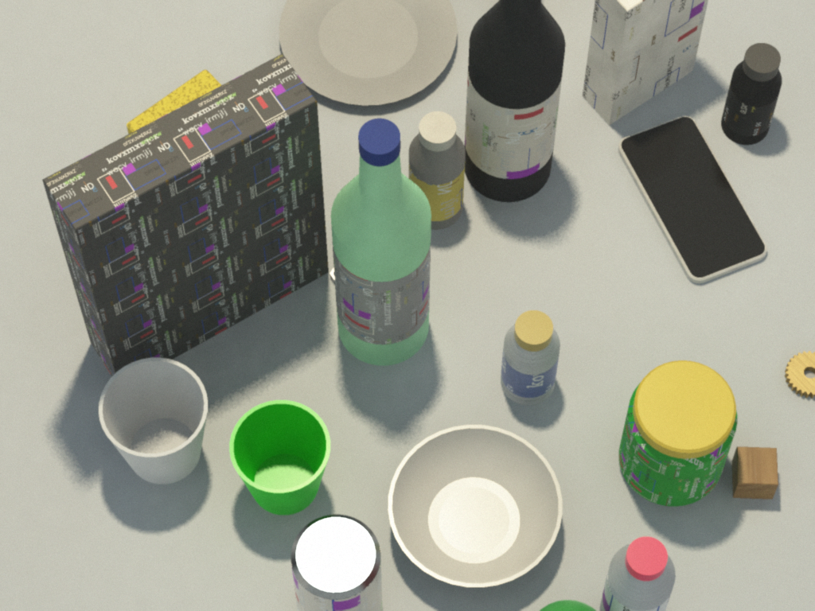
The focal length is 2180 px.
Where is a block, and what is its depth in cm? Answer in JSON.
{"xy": [754, 472], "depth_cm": 171.9}
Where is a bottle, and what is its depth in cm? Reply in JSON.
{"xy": [752, 95], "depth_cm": 182.5}
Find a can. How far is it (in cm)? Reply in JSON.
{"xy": [337, 566], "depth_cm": 158.8}
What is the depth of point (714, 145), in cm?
189.2
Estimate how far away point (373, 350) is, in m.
1.772
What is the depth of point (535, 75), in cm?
169.7
